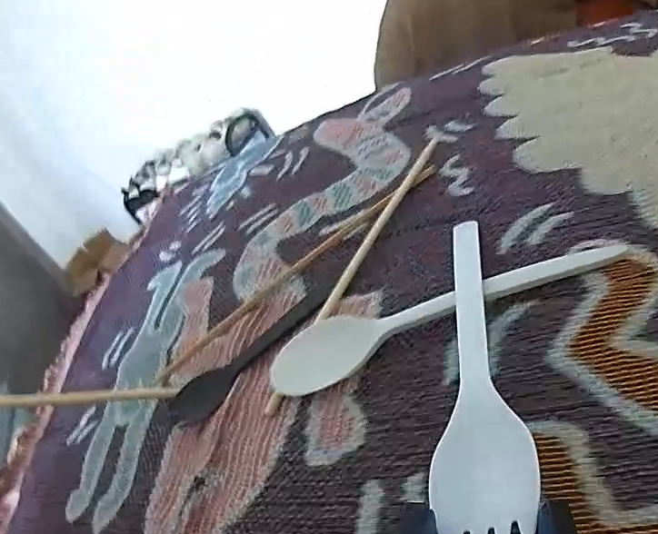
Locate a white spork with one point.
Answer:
(477,425)

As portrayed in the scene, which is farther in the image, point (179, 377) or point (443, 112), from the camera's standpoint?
point (443, 112)

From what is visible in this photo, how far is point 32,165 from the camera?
242.0 centimetres

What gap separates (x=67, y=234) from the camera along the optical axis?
2710mm

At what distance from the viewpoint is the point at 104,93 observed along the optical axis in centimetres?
205.6

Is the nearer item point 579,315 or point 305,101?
point 579,315

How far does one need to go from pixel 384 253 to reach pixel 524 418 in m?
0.131

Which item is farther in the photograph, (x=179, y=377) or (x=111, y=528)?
(x=179, y=377)

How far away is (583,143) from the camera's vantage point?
0.850 feet

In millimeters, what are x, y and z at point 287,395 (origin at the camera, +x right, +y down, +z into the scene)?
(-18, 52, 229)

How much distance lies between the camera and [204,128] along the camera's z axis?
81.18 inches

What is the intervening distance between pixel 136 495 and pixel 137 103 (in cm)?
206.6

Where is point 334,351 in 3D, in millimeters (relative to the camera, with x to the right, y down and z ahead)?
(2, 35, 229)

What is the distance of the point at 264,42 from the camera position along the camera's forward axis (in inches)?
69.46

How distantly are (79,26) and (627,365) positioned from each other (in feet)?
7.362

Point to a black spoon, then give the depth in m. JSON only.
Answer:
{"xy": [219, 380], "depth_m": 0.276}

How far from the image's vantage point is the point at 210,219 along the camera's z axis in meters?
0.479

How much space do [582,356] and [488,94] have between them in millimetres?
245

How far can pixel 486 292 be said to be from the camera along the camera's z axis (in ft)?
0.672

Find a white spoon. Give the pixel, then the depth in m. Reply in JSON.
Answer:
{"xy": [337, 359], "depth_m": 0.225}
